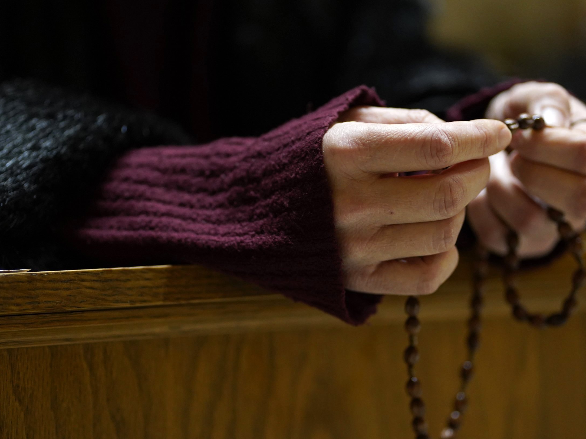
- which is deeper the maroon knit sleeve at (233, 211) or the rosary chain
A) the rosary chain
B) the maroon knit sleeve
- A
